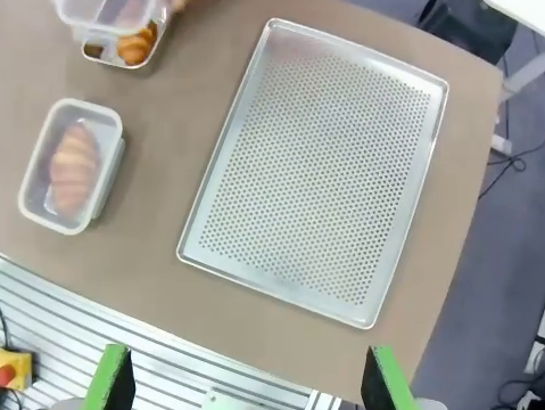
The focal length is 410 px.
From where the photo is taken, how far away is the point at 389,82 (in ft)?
2.02

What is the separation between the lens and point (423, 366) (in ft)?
4.67

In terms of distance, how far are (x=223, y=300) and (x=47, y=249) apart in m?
0.30

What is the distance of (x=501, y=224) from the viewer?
1.47m

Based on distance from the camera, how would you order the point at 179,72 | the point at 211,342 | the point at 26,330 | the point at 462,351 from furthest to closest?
the point at 462,351, the point at 26,330, the point at 179,72, the point at 211,342

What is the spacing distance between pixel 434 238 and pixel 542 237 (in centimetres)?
124.6

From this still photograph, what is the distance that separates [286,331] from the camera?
57.9cm

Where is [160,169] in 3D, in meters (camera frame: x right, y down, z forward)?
(-0.168, -0.056, 0.608)

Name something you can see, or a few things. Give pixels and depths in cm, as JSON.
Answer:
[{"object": "perforated tray", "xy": [322, 173], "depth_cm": 60.2}]

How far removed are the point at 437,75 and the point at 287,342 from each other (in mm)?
483

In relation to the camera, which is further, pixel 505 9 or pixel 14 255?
pixel 505 9

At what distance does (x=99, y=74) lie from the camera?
2.053 ft

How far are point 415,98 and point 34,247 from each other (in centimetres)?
65.9

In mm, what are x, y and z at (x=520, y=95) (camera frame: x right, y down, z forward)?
(1071, -489, 1519)

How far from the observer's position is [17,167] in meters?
0.61

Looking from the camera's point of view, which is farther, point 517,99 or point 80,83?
point 517,99

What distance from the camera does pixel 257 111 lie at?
0.61 meters

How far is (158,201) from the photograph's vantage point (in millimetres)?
603
